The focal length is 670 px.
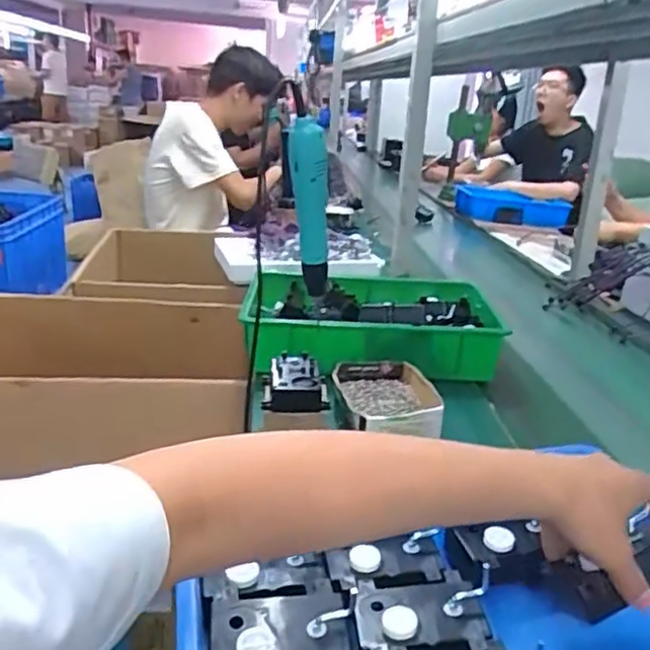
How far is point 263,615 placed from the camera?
0.50 metres

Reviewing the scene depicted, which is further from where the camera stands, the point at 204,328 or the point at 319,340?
the point at 204,328

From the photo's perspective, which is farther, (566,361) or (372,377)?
(566,361)

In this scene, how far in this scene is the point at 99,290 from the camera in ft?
4.93

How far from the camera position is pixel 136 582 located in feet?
1.00

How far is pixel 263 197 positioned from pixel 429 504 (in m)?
1.90

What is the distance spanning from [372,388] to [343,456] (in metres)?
0.57

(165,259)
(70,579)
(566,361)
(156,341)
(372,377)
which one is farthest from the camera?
(566,361)

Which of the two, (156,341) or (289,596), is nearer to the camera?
(289,596)

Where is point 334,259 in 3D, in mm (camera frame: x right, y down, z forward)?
(23, -155, 1582)

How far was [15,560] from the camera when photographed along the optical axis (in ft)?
0.86

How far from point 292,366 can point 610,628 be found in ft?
1.55

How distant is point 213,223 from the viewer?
7.462ft

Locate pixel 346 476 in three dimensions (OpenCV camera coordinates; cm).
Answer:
(1.3, 9.1, 40.3)

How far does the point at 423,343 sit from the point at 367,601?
0.56 metres

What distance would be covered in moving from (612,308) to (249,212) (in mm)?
1196

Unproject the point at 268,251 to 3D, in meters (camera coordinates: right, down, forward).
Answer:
(-0.132, -0.173, 1.587)

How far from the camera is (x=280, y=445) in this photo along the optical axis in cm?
40.0

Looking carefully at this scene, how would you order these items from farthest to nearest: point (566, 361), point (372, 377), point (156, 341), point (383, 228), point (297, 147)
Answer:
point (383, 228)
point (566, 361)
point (156, 341)
point (372, 377)
point (297, 147)

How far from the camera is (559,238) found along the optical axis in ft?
7.59

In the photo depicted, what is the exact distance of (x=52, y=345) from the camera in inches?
58.07

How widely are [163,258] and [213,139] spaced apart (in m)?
0.57

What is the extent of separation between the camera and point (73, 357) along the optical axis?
4.826ft
